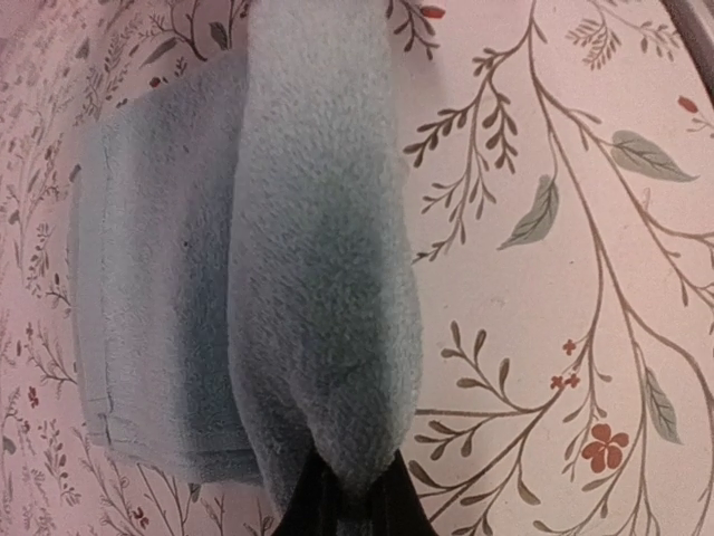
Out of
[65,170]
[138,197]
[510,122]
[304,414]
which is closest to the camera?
[304,414]

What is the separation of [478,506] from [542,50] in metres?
0.157

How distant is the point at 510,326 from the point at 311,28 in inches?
4.28

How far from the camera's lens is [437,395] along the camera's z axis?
0.360 feet

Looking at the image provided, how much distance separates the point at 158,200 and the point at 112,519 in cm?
17.9

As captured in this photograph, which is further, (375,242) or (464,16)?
(464,16)

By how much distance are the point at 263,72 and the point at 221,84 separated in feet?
0.130

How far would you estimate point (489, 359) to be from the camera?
10.6 centimetres

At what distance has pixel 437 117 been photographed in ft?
0.397

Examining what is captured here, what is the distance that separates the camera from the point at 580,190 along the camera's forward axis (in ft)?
0.339

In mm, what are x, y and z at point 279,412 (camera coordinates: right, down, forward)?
(-20, 40, 94)

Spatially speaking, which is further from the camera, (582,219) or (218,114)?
(218,114)

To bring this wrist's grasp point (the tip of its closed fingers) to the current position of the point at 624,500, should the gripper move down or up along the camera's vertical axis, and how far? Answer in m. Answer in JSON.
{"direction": "down", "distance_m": 0.025}

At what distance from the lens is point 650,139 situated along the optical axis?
0.096 metres

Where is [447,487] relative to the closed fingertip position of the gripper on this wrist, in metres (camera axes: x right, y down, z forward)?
(0.030, 0.020, 0.011)

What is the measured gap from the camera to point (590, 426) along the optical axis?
9.3 centimetres

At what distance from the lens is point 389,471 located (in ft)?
0.243

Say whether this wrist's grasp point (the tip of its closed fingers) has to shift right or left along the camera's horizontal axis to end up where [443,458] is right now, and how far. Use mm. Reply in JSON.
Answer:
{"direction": "right", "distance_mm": 28}

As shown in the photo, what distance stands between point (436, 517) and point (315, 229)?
99 mm

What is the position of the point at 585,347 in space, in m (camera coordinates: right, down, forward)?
(0.069, 0.025, 0.097)

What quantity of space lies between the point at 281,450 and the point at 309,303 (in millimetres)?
43

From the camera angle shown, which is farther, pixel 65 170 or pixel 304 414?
pixel 65 170

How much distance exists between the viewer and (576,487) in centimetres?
9.1

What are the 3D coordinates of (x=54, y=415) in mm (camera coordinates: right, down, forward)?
(-187, 96, 173)

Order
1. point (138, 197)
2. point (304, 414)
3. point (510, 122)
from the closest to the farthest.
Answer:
point (304, 414), point (510, 122), point (138, 197)

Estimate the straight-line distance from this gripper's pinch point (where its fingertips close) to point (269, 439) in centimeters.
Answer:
2.4

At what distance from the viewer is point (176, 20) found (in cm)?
17.8
